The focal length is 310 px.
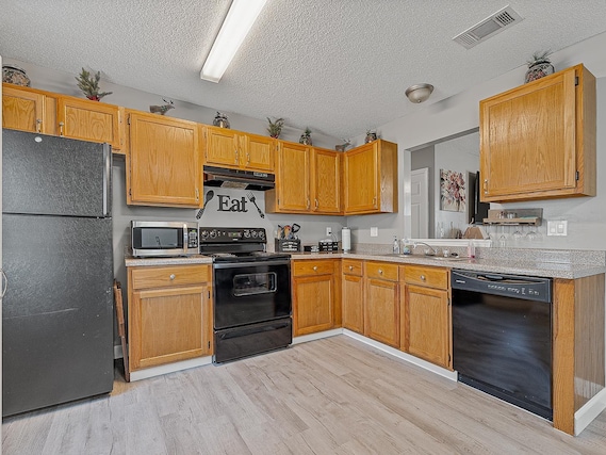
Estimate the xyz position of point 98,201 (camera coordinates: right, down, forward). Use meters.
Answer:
(-1.42, -0.18, 2.23)

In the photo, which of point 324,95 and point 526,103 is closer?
point 526,103

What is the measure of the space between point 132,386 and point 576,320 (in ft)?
9.96

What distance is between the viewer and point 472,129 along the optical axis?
2.93 metres

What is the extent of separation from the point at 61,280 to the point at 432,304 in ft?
8.86

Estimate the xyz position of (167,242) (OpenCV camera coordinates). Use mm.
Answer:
(-1184, 131, 2786)

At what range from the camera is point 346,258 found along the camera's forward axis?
350 centimetres

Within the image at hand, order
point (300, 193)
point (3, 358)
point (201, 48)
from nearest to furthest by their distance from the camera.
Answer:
point (3, 358) < point (201, 48) < point (300, 193)

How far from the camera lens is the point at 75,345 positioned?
2.15m

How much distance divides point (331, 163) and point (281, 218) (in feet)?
3.14

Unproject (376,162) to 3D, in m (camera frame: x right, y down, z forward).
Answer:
(0.86, -0.75, 3.60)

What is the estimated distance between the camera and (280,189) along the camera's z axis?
3.57 meters

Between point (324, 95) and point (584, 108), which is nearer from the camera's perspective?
point (584, 108)

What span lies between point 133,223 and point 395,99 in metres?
2.76

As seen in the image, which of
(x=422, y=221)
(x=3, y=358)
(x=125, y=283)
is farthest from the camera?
(x=422, y=221)

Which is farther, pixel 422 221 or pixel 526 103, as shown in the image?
pixel 422 221

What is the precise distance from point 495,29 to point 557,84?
22.4 inches

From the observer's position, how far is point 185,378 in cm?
253

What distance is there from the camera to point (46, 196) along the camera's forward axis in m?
2.06

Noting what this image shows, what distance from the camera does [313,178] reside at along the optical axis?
3812mm

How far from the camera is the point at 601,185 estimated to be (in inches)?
83.0

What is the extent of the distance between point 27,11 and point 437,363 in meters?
3.78

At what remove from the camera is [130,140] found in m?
2.76
